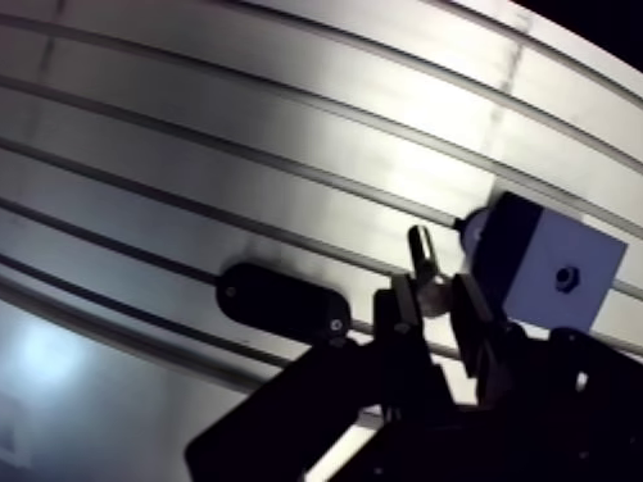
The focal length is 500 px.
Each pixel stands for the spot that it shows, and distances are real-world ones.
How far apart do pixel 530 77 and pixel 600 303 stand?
171 millimetres

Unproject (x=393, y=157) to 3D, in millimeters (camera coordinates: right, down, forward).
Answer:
(51, -60, 344)

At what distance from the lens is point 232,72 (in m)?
0.335

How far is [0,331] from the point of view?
1.215 feet

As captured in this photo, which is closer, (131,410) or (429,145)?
(429,145)

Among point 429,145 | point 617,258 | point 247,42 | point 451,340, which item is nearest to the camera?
point 617,258

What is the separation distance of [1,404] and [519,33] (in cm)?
56.4

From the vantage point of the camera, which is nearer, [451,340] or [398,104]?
[398,104]

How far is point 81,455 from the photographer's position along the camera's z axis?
15.82 inches

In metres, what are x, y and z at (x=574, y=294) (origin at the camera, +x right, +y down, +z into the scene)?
(0.168, 0.035, 0.295)

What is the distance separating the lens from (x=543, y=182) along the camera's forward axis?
0.349m

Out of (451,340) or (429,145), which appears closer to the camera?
(429,145)

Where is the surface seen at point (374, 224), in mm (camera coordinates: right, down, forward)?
(38, -12, 357)

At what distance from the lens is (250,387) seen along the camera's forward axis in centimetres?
38.5

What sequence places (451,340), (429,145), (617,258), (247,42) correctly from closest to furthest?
(617,258) < (247,42) < (429,145) < (451,340)

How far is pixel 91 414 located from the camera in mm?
389

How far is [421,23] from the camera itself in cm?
32.0

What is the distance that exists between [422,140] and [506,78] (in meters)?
0.079

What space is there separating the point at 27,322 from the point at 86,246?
93 mm

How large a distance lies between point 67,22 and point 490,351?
14.56 inches

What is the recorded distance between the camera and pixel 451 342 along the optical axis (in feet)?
1.249

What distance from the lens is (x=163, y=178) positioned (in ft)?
1.149

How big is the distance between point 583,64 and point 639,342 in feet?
0.842
